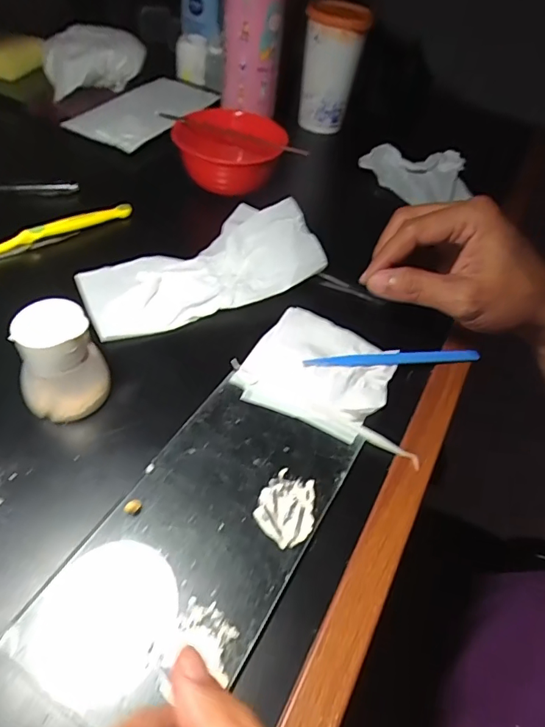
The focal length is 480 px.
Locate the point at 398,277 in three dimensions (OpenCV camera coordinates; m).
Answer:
(0.085, -0.059, 0.325)

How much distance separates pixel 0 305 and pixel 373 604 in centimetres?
35.4

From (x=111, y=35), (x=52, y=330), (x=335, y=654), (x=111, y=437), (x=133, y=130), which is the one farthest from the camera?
(x=111, y=35)

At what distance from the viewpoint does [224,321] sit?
0.372m

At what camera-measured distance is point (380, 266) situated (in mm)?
333

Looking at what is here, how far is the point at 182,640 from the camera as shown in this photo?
0.742 feet

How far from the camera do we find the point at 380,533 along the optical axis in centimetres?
27.2

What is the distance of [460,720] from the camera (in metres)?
0.337

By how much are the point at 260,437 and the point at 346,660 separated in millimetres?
129

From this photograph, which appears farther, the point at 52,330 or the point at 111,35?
the point at 111,35

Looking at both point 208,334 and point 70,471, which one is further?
point 208,334

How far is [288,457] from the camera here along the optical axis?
0.298 meters

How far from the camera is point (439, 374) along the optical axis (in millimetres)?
361

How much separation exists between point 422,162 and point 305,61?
0.630ft

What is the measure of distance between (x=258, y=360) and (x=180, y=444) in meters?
0.086

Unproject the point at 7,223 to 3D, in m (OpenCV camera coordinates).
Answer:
(-0.253, -0.134, 0.458)

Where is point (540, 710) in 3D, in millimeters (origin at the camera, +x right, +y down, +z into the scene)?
(154, 199, 276)

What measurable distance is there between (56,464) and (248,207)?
266 millimetres

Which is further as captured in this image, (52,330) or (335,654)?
(52,330)

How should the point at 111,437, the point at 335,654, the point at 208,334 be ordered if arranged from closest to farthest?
the point at 335,654, the point at 111,437, the point at 208,334

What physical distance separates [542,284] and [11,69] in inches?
25.85

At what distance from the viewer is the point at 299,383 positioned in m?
0.336

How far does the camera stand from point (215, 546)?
0.257 m
